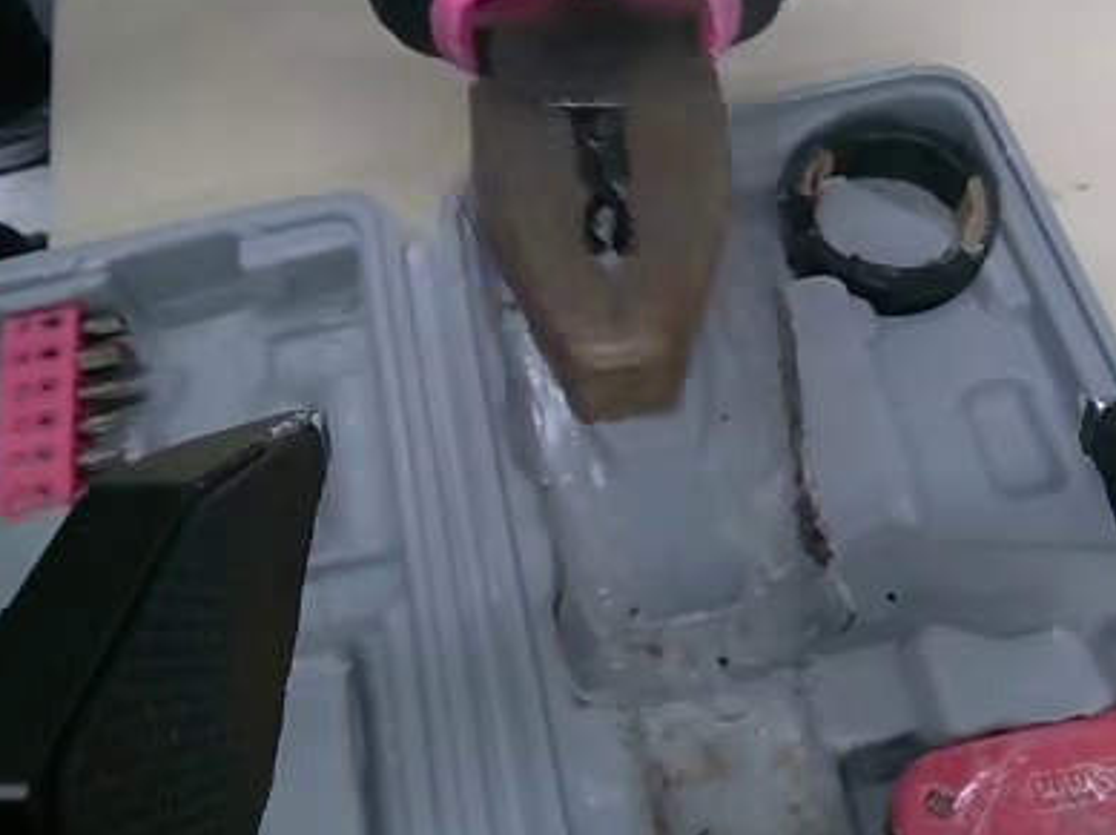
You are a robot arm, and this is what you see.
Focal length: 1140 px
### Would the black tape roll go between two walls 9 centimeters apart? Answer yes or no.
Yes.

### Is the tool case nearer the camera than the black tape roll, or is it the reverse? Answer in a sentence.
That would be the tool case.

